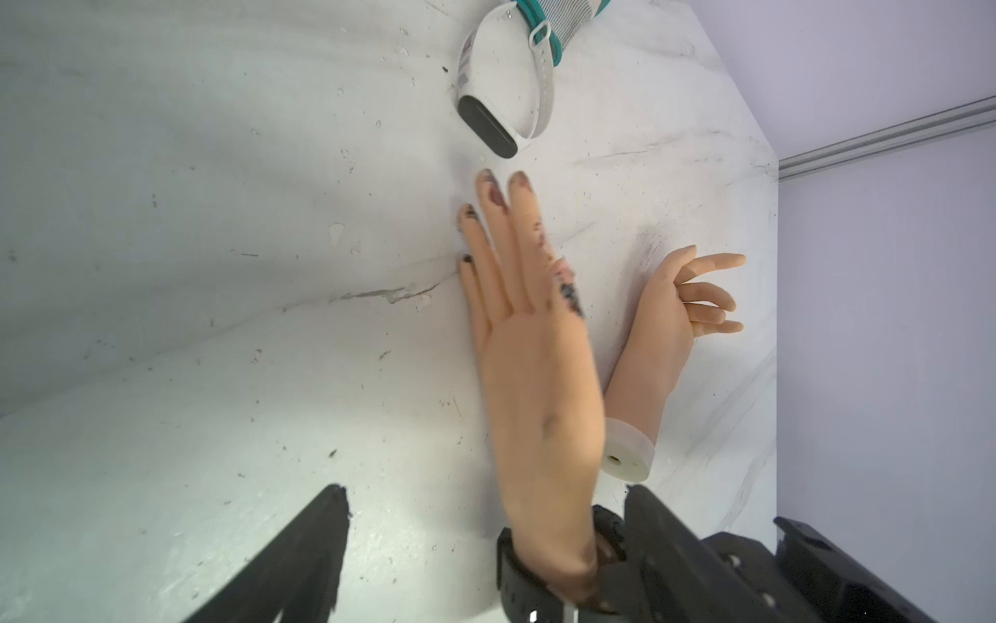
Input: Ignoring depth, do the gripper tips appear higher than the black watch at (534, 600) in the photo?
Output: Yes
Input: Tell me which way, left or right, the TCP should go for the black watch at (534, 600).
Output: Right
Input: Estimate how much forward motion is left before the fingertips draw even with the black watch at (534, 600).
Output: 2.2 cm
